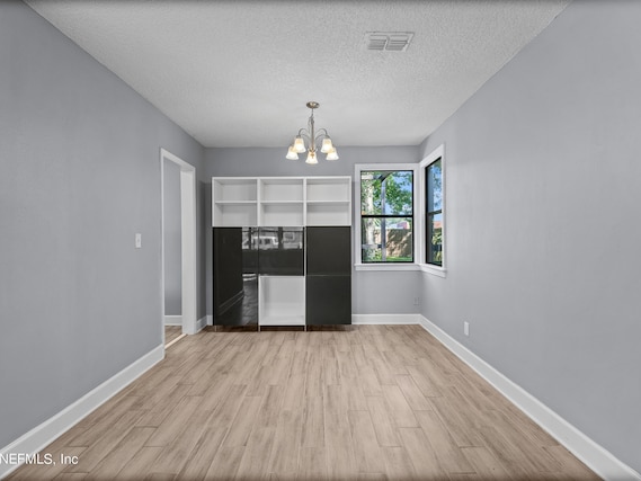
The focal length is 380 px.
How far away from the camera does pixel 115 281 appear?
2961 mm

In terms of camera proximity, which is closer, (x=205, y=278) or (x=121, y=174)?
(x=121, y=174)

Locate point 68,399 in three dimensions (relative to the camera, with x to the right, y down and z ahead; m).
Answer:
(-1.62, 1.02, 2.38)

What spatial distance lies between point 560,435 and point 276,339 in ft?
9.93

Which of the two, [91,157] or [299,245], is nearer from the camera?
[91,157]

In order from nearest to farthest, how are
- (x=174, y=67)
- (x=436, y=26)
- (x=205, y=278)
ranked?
(x=436, y=26)
(x=174, y=67)
(x=205, y=278)

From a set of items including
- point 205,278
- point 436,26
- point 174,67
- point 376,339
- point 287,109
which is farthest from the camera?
point 205,278

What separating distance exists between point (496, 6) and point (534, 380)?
234cm

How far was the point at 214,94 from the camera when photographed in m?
3.39

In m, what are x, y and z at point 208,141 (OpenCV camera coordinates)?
(-1.50, -1.33, 5.02)

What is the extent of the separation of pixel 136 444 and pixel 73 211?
59.9 inches

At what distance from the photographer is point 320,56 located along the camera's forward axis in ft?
8.90

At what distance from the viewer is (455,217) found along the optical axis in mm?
3945

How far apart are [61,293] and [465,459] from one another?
2569mm

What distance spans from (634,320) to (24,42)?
341 cm

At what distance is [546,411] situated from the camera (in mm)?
2356

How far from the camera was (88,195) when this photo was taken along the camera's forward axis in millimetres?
2621

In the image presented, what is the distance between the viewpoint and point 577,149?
2.11 meters

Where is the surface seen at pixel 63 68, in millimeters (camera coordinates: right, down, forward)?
(-1641, -1100, 2371)

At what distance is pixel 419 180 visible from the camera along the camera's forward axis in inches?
207

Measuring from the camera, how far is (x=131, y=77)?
303cm

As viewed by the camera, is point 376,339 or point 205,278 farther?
point 205,278

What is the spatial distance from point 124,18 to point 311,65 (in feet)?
4.16
